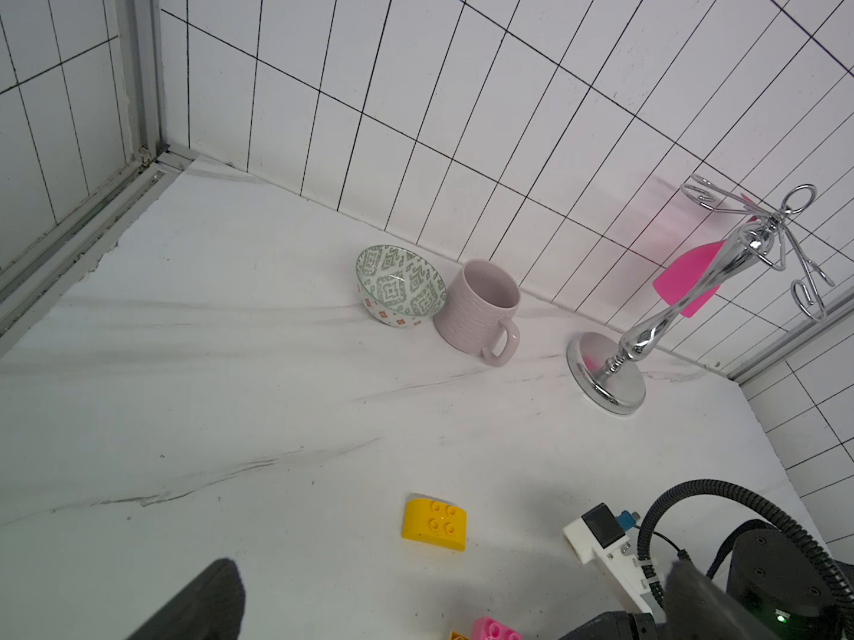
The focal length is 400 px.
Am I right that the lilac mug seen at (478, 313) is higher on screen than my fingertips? yes
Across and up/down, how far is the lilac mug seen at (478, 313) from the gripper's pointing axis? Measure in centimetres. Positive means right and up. (2.8, -9.2)
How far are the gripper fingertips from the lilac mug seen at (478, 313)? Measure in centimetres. 41.3
